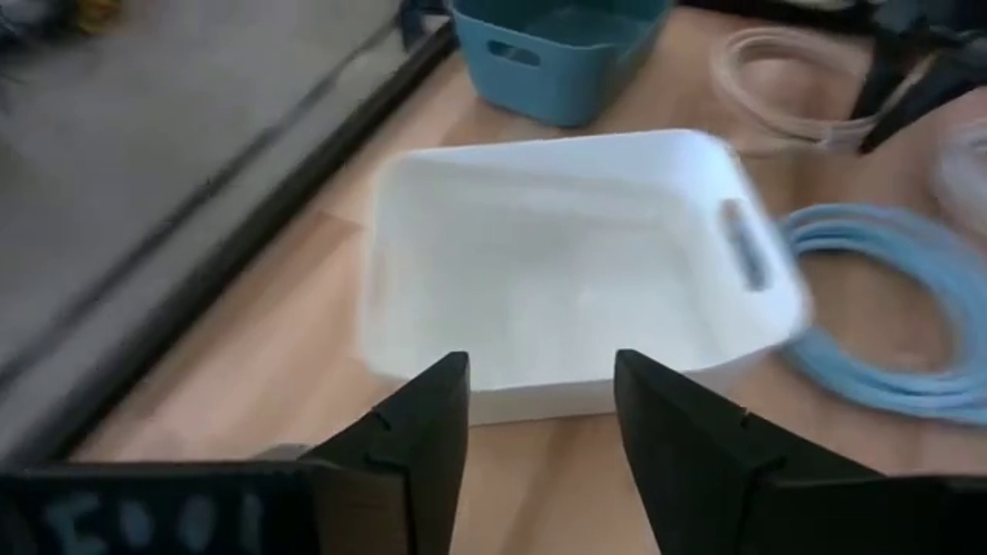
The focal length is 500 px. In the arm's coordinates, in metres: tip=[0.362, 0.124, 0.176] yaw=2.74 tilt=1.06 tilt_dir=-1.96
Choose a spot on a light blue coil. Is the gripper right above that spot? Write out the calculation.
Light blue coil: pixel (879, 232)
Spot straight below the gripper: (532, 550)
Error right in the picture ~ 0.227 m
Error up in the picture ~ 0.172 m
Picture right, in the arm's axes = (cos(yaw), sin(yaw)) = (cos(2.74), sin(2.74)) = (-0.920, 0.391)
Picture up, in the arm's axes = (-sin(yaw), cos(yaw)) = (-0.391, -0.920)
Move = error right * picture right + error up * picture up = 0.227 * (-0.920, 0.391) + 0.172 * (-0.391, -0.920) = (-0.276, -0.069) m
Goal = tip + move = (0.362, 0.124) + (-0.276, -0.069) = (0.086, 0.055) m
Length of the move = sqrt((-0.276)**2 + (-0.069)**2) = 0.284 m
Lined up (within 0.02 m)? 0.284 >= 0.02, so no
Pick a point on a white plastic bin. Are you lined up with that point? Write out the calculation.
White plastic bin: pixel (571, 248)
Spot straight below the gripper: (532, 550)
Error right in the picture ~ 0.032 m
Error up in the picture ~ 0.175 m
Picture right, in the arm's axes = (cos(yaw), sin(yaw)) = (cos(2.74), sin(2.74)) = (-0.920, 0.391)
Picture up, in the arm's axes = (-sin(yaw), cos(yaw)) = (-0.391, -0.920)
Move = error right * picture right + error up * picture up = 0.032 * (-0.920, 0.391) + 0.175 * (-0.391, -0.920) = (-0.098, -0.148) m
Goal = tip + move = (0.362, 0.124) + (-0.098, -0.148) = (0.264, -0.024) m
Length of the move = sqrt((-0.098)**2 + (-0.148)**2) = 0.178 m
Lined up (within 0.02 m)? 0.178 >= 0.02, so no
